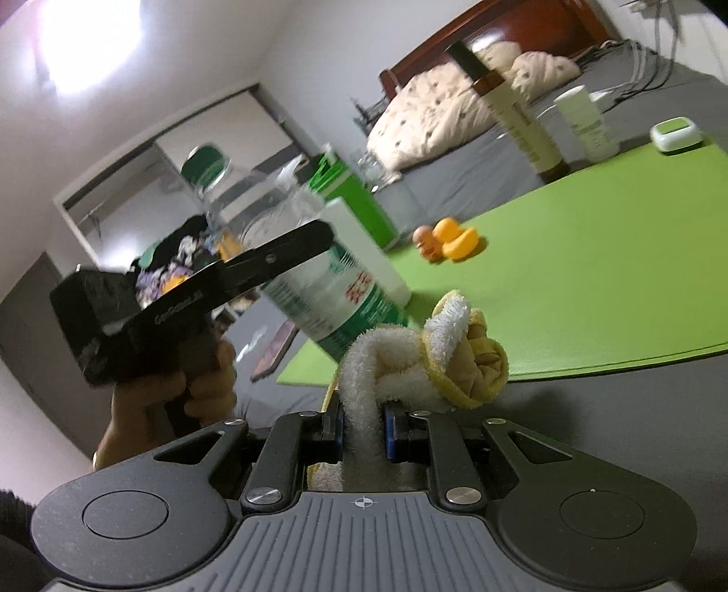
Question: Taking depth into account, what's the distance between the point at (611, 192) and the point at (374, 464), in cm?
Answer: 29.8 cm

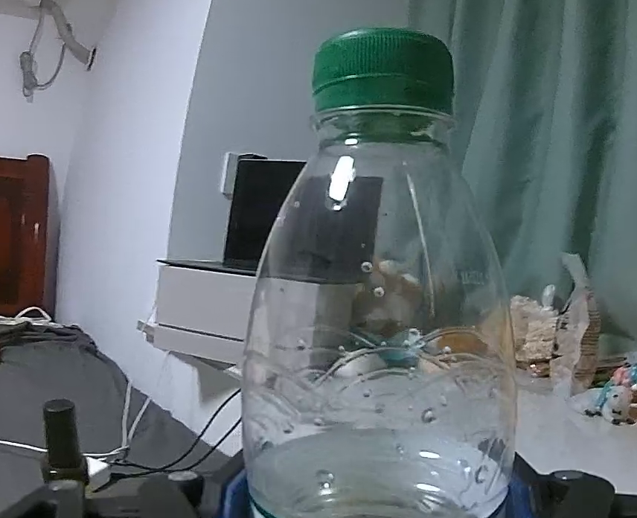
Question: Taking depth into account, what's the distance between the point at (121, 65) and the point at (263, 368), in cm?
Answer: 173.1 cm

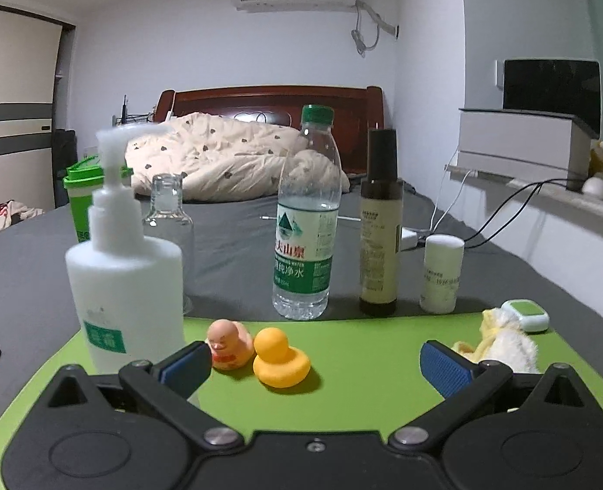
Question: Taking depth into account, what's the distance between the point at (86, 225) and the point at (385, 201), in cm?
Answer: 32.5 cm

